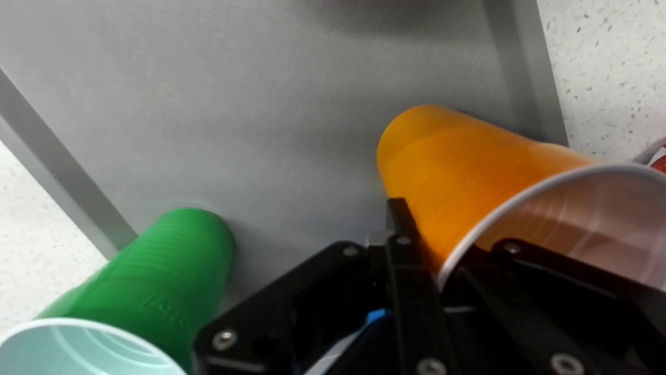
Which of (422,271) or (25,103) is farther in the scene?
(25,103)

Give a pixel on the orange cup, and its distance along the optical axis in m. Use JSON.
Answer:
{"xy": [458, 167], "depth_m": 0.136}

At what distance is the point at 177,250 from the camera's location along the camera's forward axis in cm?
21.1

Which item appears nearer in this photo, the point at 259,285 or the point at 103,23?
the point at 103,23

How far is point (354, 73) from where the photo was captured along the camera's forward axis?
22.2 centimetres

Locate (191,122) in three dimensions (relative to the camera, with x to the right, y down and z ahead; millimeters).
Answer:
(-90, -38, 236)

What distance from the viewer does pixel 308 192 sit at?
0.842 feet

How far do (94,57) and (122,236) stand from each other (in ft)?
0.391

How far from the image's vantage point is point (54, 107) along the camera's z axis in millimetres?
232

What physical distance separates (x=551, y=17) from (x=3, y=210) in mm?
376

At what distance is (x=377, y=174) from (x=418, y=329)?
175 millimetres

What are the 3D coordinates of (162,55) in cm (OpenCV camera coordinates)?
(-10.0, -7.3, 21.9)

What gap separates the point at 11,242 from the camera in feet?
0.920

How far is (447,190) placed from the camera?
13.1cm

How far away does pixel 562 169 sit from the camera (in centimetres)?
10.8

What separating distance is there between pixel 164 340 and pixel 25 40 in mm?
189

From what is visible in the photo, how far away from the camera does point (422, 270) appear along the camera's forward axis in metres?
0.101

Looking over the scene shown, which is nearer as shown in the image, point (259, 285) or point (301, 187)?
point (301, 187)
